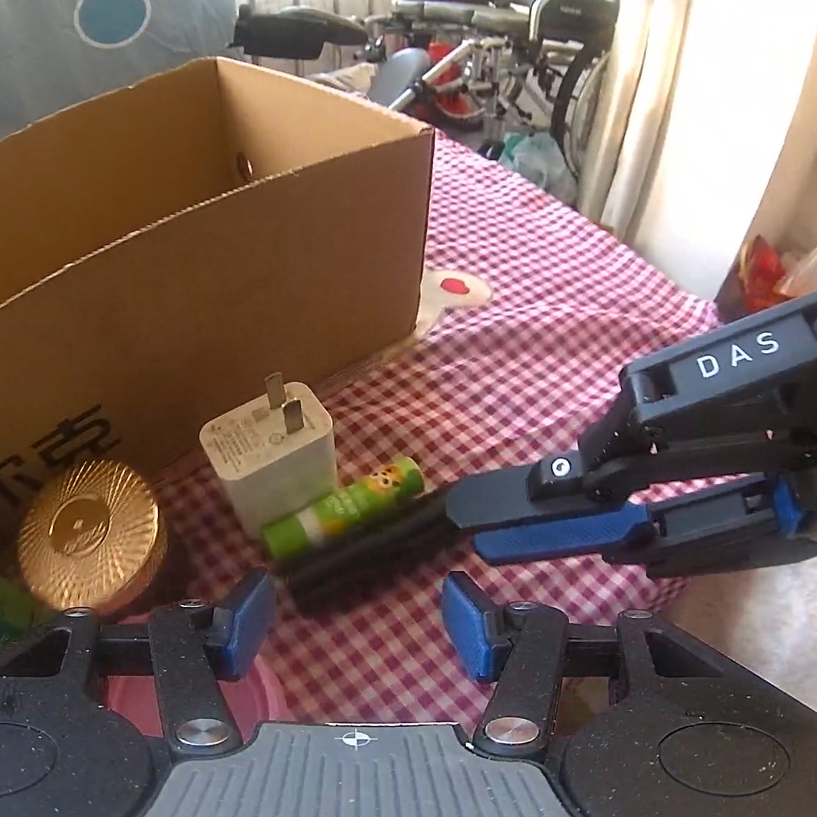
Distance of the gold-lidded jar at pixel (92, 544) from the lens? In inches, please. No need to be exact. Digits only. 6
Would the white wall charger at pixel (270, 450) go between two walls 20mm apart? no
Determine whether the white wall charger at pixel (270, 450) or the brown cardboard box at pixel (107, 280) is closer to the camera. brown cardboard box
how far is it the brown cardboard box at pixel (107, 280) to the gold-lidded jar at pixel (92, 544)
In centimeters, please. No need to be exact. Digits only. 8
